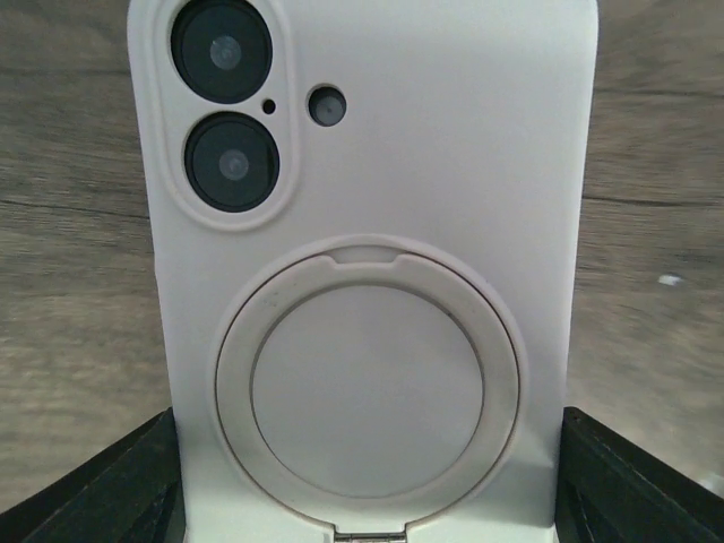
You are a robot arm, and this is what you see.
Compute the depth of the spot at (89,410) in camera coordinates. [cm] 13.4 cm
The spot at (503,415) — depth, in cm? 7.7 cm
Depth to the spot at (604,444), please. [cm] 7.1 cm
the depth at the spot at (257,371), in cm? 7.6 cm
Taking depth into account, what's the distance between the spot at (503,415) and the spot at (604,444), in cm? 1.6 cm
